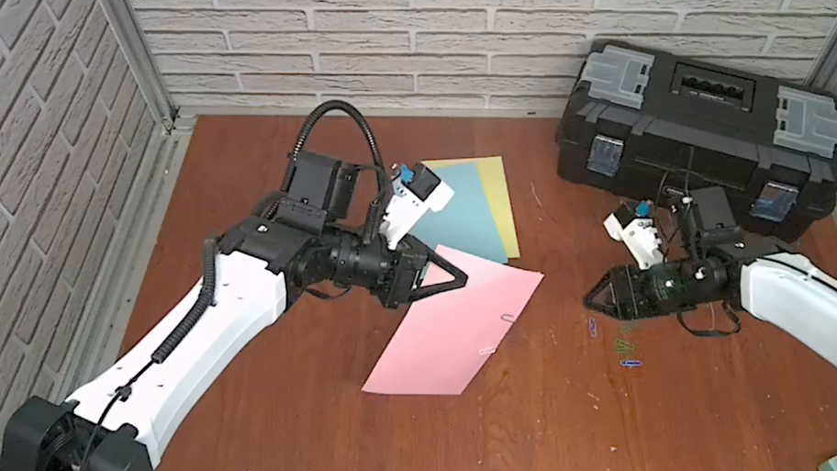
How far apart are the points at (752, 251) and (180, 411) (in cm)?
54.8
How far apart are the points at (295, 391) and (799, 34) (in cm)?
99.6
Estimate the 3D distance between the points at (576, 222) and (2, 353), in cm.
81.9
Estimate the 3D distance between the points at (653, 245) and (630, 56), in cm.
36.2
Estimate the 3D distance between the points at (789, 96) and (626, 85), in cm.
24.7
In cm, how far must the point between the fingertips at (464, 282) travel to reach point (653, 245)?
26.1
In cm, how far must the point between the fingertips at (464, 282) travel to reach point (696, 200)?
27.6
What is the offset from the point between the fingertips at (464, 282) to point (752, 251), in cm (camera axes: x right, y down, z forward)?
29.1, -4.2, -7.0
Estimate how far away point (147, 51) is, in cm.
114.9
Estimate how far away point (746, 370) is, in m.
0.922
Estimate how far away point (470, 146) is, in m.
1.187
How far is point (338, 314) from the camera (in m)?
0.982
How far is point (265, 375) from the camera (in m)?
0.922
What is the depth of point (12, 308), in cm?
84.4
